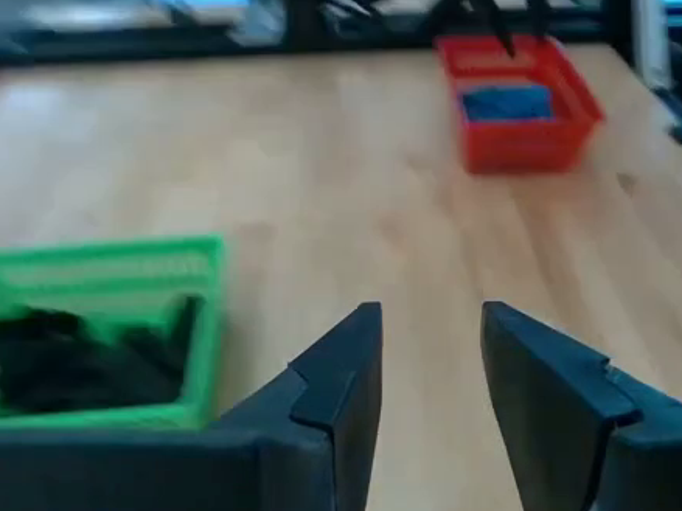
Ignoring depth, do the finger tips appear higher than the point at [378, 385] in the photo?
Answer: yes
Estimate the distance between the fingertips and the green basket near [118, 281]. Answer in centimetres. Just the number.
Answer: 25.7
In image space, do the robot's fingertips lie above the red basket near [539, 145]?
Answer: no
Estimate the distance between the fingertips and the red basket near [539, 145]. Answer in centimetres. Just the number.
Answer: 32.2
